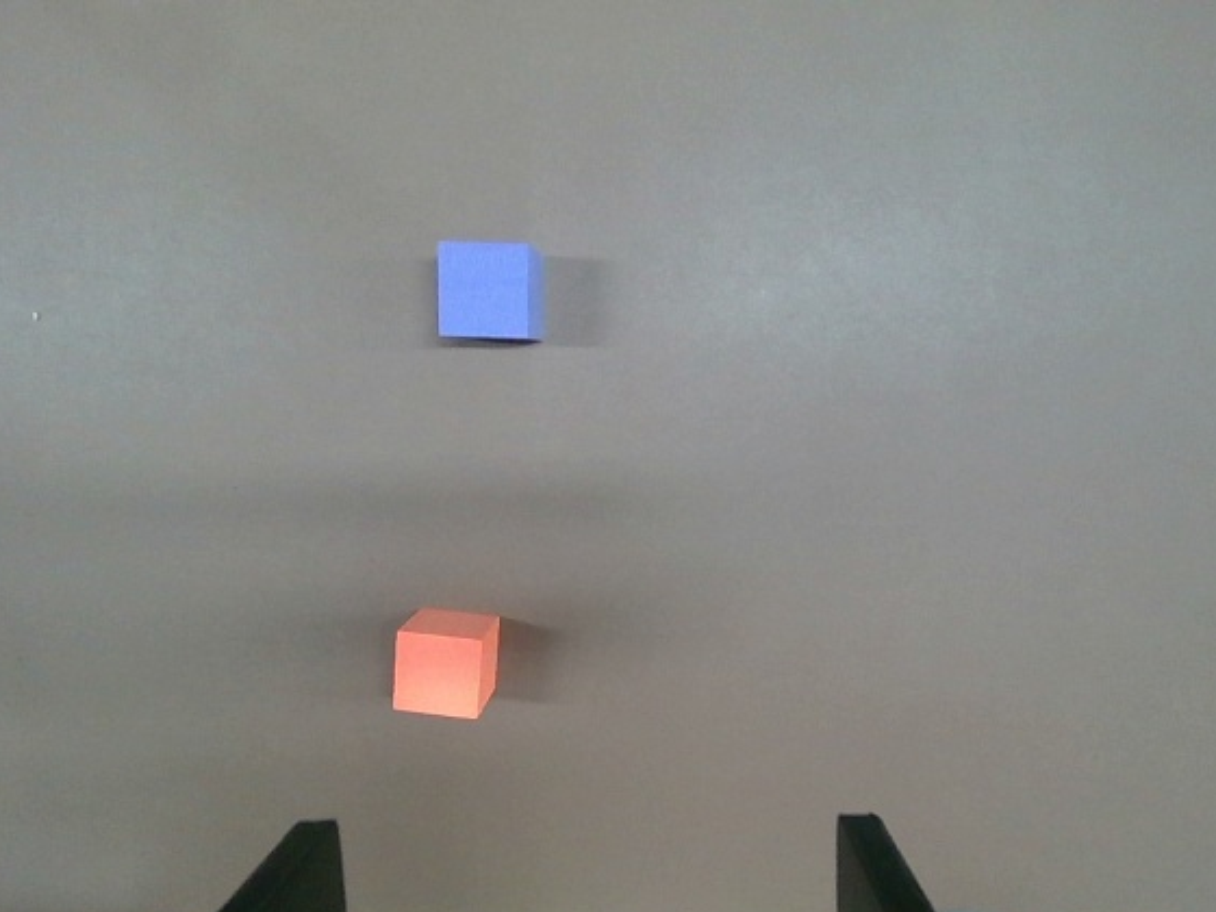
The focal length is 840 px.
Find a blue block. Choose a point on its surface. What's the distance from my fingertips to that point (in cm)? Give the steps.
Where the fingertips would meet: at (590, 830), depth ≈ 16.4 cm
Blue block: at (489, 281), depth ≈ 54.6 cm
Ahead = object depth − fingertip depth = 54.6 − 16.4 = 38.2 cm
Right of the fingertips ≈ -9.1 cm
Down from the fingertips ≈ -21.8 cm
Total distance = √(ahead² + right² + down²) = √(38.2² + (-9.1)² + (-21.8)²) = 44.9 cm
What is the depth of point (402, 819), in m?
0.687
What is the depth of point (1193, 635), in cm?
62.8
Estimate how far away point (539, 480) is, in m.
0.628
